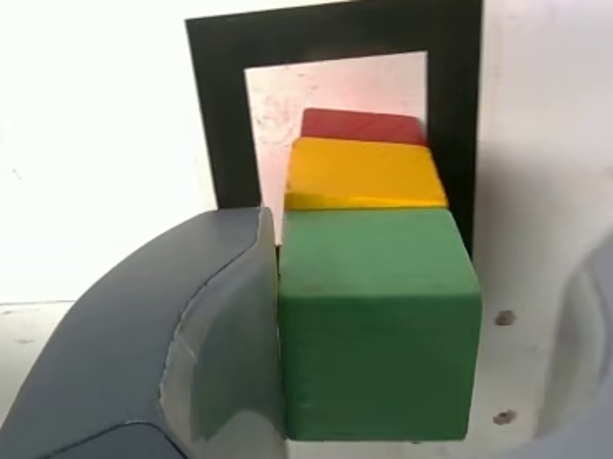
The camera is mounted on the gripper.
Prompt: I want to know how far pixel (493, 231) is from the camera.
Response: 10.0 inches.

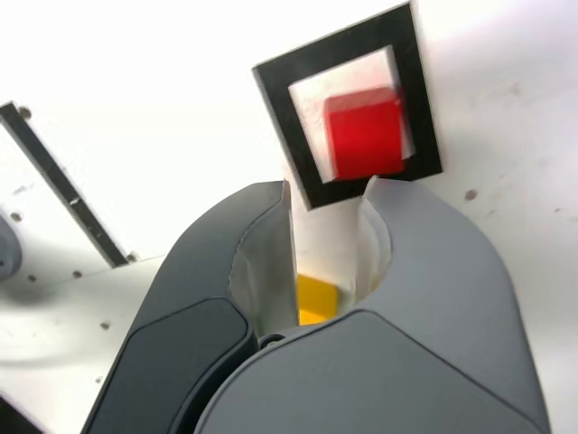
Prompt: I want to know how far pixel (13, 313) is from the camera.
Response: 14.5 inches.

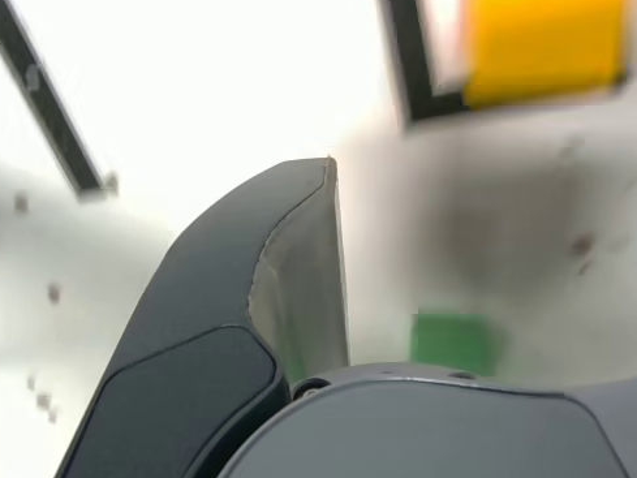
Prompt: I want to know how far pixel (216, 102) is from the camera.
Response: 9.7 inches.

